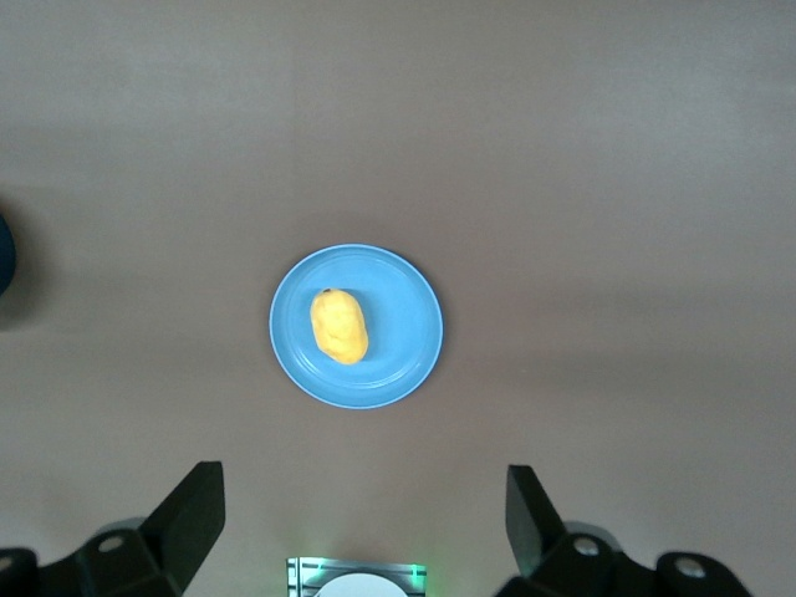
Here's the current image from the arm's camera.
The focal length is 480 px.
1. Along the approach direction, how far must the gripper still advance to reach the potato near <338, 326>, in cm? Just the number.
35.0
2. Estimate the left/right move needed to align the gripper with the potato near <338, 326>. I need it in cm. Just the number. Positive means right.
-5.2
